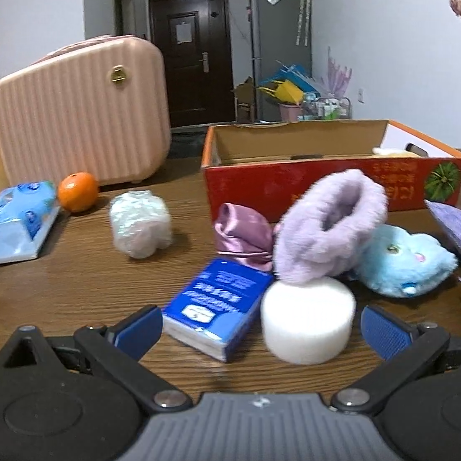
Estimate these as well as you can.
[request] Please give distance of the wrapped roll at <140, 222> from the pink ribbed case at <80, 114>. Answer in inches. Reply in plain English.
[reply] The wrapped roll at <140, 222> and the pink ribbed case at <80, 114> sit about 10.3 in from each other.
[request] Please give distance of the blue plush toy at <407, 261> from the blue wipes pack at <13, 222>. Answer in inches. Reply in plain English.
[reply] The blue plush toy at <407, 261> and the blue wipes pack at <13, 222> sit about 15.7 in from each other.
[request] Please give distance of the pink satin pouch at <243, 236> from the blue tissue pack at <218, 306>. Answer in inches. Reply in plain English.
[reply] The pink satin pouch at <243, 236> and the blue tissue pack at <218, 306> sit about 2.6 in from each other.
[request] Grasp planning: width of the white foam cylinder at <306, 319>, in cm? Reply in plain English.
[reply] Width-wise, the white foam cylinder at <306, 319> comes in at 5.8 cm.
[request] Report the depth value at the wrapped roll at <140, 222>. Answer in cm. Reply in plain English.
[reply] The wrapped roll at <140, 222> has a depth from the camera of 27.6 cm.
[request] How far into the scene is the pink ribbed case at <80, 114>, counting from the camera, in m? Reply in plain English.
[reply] The camera sees the pink ribbed case at <80, 114> at a depth of 0.393 m.
